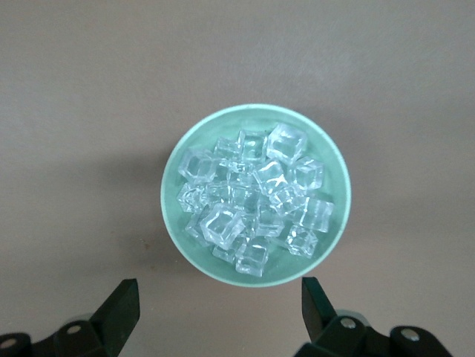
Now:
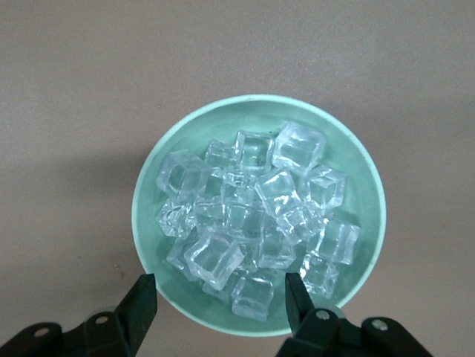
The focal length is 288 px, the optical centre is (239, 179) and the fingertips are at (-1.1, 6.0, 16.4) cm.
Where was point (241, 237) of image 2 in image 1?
[243, 212]
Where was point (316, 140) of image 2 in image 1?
[299, 137]
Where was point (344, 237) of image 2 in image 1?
[321, 211]
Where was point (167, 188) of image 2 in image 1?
[186, 174]
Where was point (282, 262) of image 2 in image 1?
[274, 231]
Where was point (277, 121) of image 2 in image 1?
[271, 122]
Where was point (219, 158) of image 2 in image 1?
[225, 151]
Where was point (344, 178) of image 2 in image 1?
[321, 166]
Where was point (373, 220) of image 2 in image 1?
[342, 197]
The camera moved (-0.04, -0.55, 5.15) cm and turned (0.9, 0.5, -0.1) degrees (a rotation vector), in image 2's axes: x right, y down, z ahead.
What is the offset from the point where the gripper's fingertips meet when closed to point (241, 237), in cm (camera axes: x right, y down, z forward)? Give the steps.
In image 1: (243, 212)
Lens distortion: small
Without the rotation = (243, 212) rotated by (-0.9, -0.5, 0.1) degrees = (240, 217)
Disparity in y = 217 − 237 = -20 px
Pixels from centre = 217 − 179 = 38 px
Depth = (focal length × move down − pixels from centre × move ahead) ÷ disparity = (288 × (-0.55) − 38 × 5.15) ÷ (-20) = (-158.4 − 195.7) ÷ (-20) = -354.1 ÷ (-20) = 17.7 cm
Right of the camera = (x − centre x) × depth ÷ focal length = (241 − 239) × 17.7 ÷ 288 = 0.1 cm
Down from the camera = (y − centre y) × depth ÷ focal length = (237 − 179) × 17.7 ÷ 288 = 3.6 cm
Offset = (right, down, depth) − fingertips = (0.1, 3.6, 17.7) − (-1.1, 6.0, 16.4) = (1.2, -2.4, 1.3) cm
Between the fingers? no
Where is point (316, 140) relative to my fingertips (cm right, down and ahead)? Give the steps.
In image 1: (299, 137)
Lens distortion: small
Without the rotation = (299, 137) rotated by (-0.9, -0.5, 0.1) degrees = (296, 142)
Disparity in x = 296 − 316 = -20 px
Pixels from centre = 296 − 239 = 57 px
Depth = (focal length × move right − pixels from centre × move ahead) ÷ disparity = (288 × (-0.04) − 57 × 5.15) ÷ (-20) = (-11.52 − 293.55) ÷ (-20) = -305.07 ÷ (-20) = 15.3 cm
Right of the camera = (x − centre x) × depth ÷ focal length = (316 − 239) × 15.3 ÷ 288 = 4.1 cm
Down from the camera = (y − centre y) × depth ÷ focal length = (140 − 179) × 15.3 ÷ 288 = -2.1 cm
Offset = (right, down, depth) − fingertips = (4.1, -2.1, 15.3) − (-1.1, 6.0, 16.4) = (5.2, -8.1, -1.1) cm
Between the fingers? no
